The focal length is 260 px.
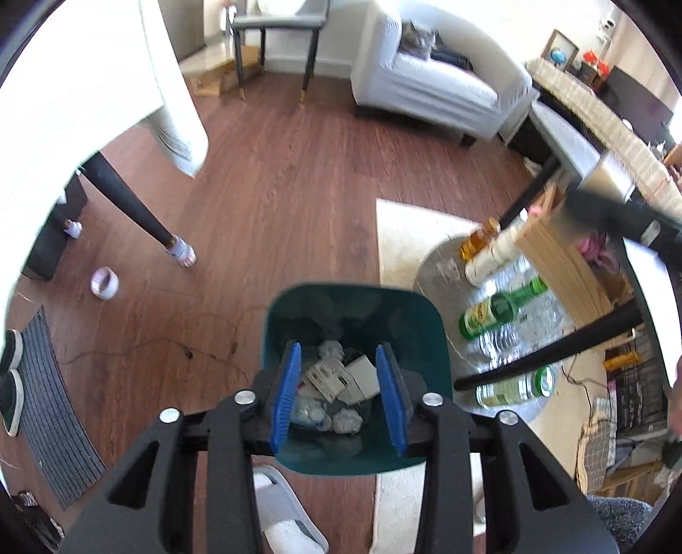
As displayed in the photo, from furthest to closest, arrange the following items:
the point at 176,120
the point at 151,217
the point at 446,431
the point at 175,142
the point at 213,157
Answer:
the point at 213,157, the point at 151,217, the point at 175,142, the point at 176,120, the point at 446,431

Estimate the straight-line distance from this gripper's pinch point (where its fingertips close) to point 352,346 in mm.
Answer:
424

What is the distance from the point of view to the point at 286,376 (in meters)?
0.093

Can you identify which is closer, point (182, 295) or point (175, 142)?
point (175, 142)

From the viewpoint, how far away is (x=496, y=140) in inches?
49.32

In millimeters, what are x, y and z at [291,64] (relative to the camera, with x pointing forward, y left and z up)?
(1144, 279, 1298)

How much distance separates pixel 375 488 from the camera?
43.7 centimetres

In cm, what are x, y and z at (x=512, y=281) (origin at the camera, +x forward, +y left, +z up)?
(41.7, -33.0, 0.2)

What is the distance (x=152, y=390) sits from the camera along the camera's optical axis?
1.459 ft

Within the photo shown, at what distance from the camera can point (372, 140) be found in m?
0.930

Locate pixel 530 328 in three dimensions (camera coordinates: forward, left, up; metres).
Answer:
(0.347, -0.320, -0.077)

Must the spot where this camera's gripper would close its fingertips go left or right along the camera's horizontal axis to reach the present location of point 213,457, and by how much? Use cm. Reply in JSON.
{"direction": "left", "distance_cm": 3.2}

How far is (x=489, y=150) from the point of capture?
1143mm

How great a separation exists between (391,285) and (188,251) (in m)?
0.517

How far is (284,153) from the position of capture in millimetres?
815

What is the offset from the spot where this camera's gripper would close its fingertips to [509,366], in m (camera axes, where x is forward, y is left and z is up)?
(0.173, -0.245, -0.086)

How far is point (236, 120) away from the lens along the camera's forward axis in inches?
34.58

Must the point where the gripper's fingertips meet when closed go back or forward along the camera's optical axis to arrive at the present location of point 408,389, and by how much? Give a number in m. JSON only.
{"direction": "back", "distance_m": 0.045}

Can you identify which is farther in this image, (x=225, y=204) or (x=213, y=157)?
(x=213, y=157)

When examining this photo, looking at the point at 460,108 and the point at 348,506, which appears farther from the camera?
the point at 460,108

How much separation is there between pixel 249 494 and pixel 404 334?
380mm

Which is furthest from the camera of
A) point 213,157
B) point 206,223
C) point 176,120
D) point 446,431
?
point 213,157

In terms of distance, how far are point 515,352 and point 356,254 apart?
17.81 inches

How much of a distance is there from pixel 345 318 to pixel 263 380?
13.20 inches

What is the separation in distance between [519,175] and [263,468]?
1651 millimetres

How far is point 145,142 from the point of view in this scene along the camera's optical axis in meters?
0.772

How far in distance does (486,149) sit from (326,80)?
3.198 ft
